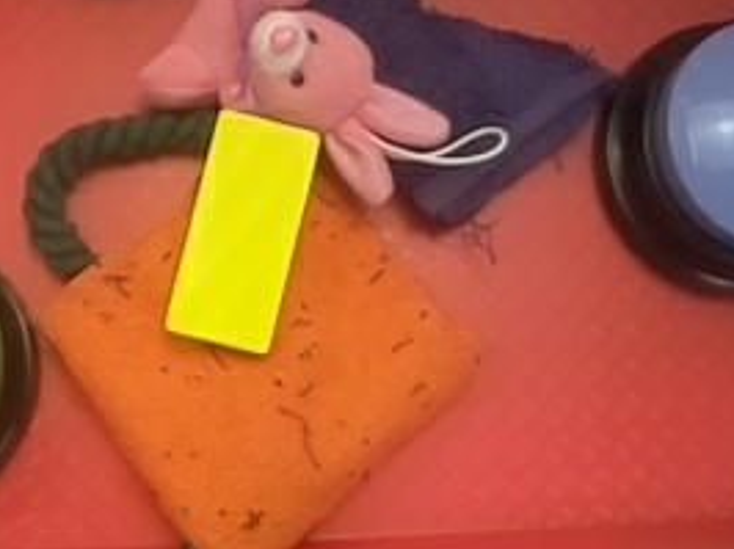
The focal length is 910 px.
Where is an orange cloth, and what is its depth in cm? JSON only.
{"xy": [304, 404], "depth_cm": 26.3}
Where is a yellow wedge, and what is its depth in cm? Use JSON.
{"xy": [246, 233], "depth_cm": 25.7}
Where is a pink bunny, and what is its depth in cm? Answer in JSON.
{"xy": [280, 56], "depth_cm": 24.9}
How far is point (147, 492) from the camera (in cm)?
28.5
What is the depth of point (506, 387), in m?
0.29
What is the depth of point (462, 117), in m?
0.28
